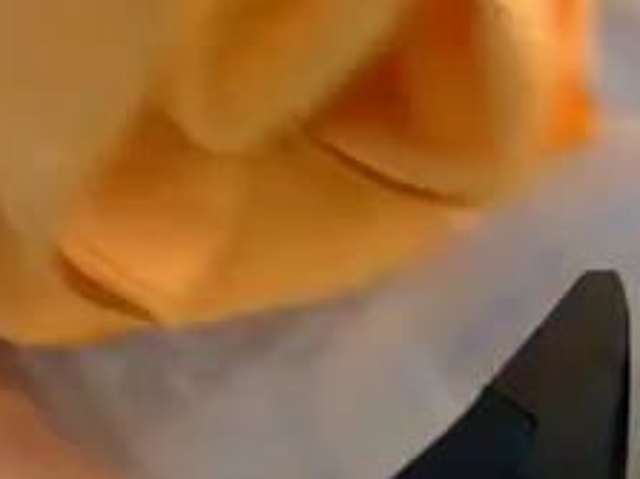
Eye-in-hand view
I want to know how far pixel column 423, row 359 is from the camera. 31.1 centimetres
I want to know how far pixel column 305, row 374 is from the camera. 31.3 centimetres
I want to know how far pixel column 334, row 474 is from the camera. 31.1 centimetres
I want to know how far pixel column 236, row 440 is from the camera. 31.3 centimetres
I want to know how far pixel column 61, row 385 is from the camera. 31.5 centimetres
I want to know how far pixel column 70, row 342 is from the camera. 29.3 centimetres
